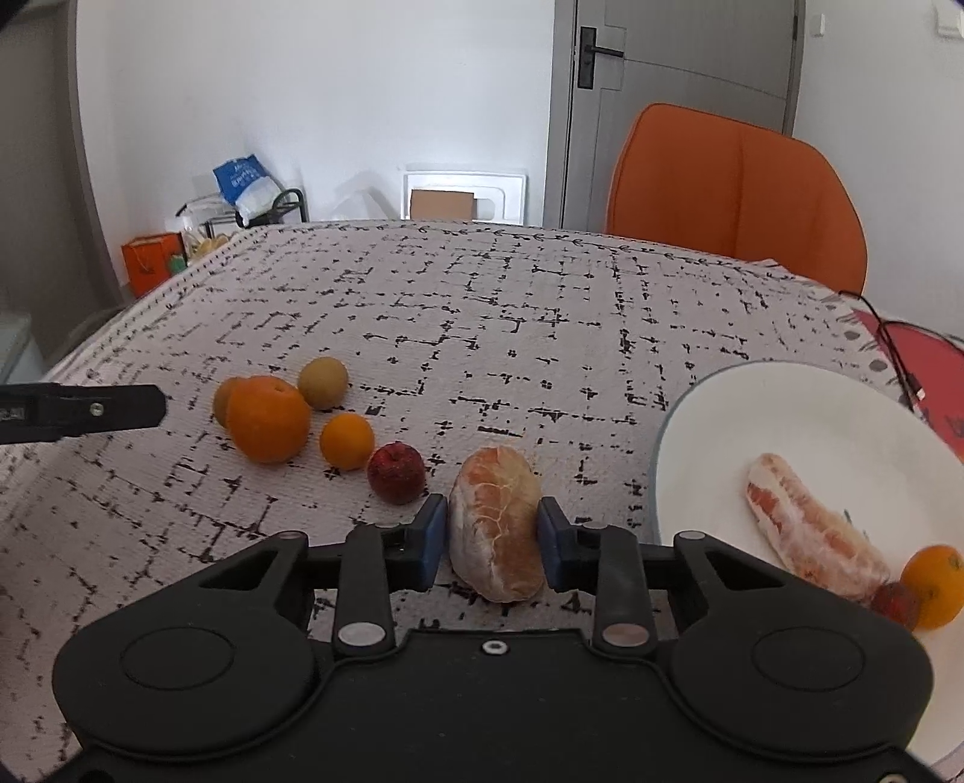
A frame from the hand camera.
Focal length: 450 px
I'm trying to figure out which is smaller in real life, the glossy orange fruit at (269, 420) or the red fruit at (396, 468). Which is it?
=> red fruit
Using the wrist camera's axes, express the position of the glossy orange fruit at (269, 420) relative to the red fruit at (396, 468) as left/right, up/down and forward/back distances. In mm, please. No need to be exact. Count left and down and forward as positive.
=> +59, -18, +5
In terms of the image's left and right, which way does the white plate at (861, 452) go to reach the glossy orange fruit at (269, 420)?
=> left
